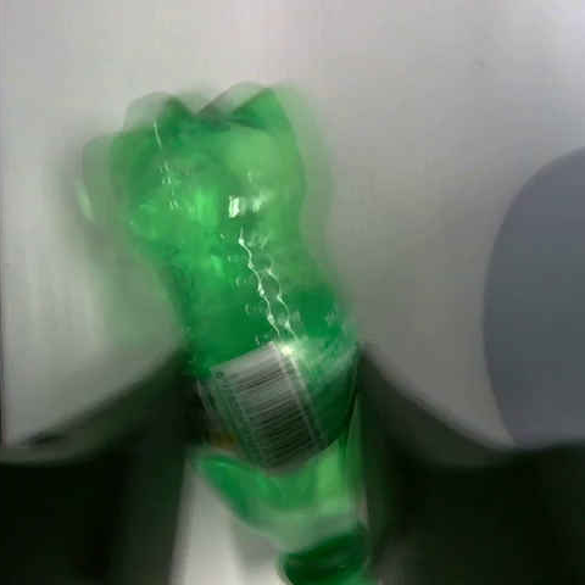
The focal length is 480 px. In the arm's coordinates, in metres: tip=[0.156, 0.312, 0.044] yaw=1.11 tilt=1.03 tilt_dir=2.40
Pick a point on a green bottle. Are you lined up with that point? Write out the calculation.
Green bottle: at (250, 329)
Going straight down, the gripper lands at: (278, 352)
Gap right in the picture ≈ -0.020 m
Gap up in the picture ≈ 0.006 m
Picture right, in the arm's axes = (cos(yaw), sin(yaw)) = (cos(1.11), sin(1.11)) = (0.445, 0.896)
Picture up, in the arm's axes = (-sin(yaw), cos(yaw)) = (-0.896, 0.445)
Move = gap right × picture right + gap up × picture up = -0.020 × (0.445, 0.896) + 0.006 × (-0.896, 0.445) = (-0.014, -0.015) m
Target = tip + move = (0.156, 0.312) + (-0.014, -0.015) = (0.142, 0.297) m
Length of the move = √((-0.014)² + (-0.015)²) = 0.021 m
Lined up (within 0.02 m)? 0.021 ≥ 0.02, so no
